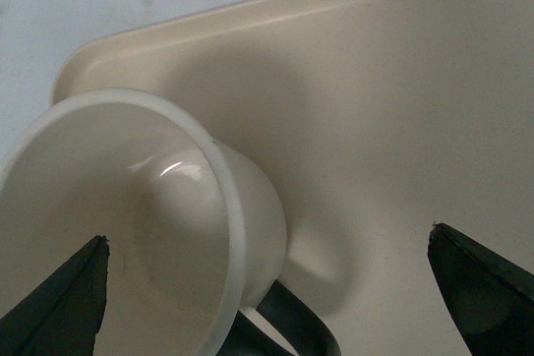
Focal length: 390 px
Along the tool axis, the mug sits beyond the tool tip by 7.9cm.
Measured sideways from the fingers, the position of the mug is 5.7cm to the left.
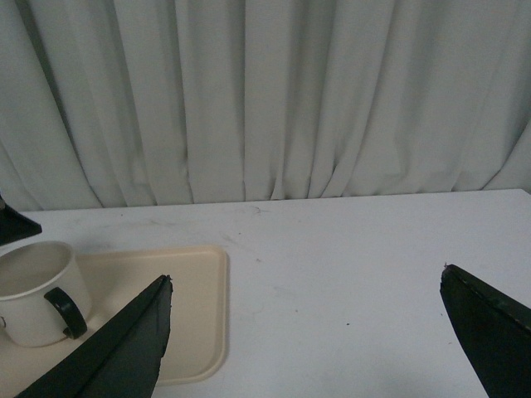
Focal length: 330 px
Along the tool axis, the mug sits beyond the tool tip by 16.9cm.
Measured sideways from the fingers, the position of the mug is 24.0cm to the left.
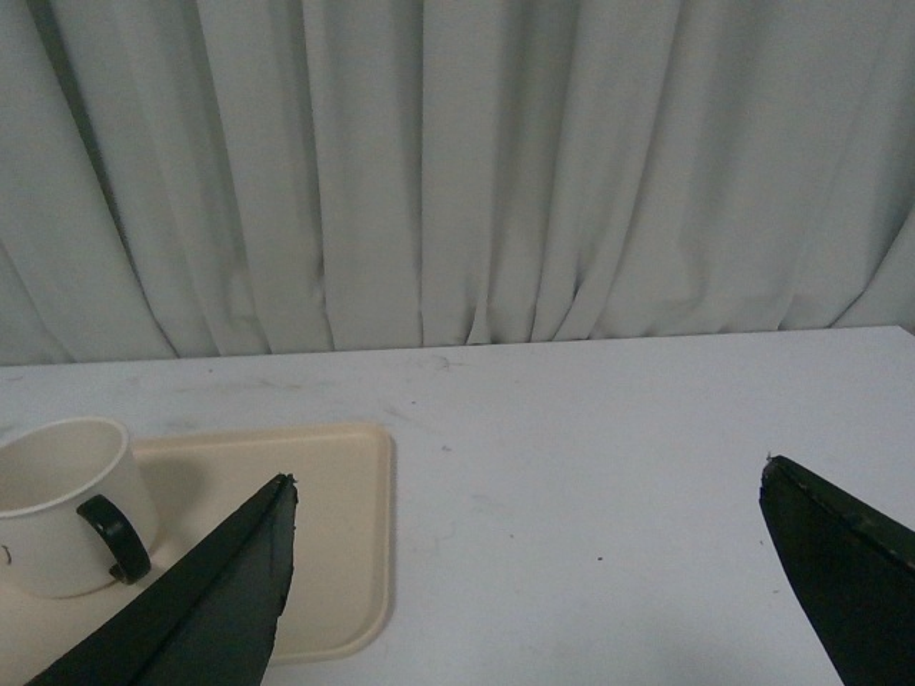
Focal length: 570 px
Along the tool axis, the mug sits beyond the tool tip by 17.0cm.
Measured sideways from the fingers, the position of the mug is 23.9cm to the left.
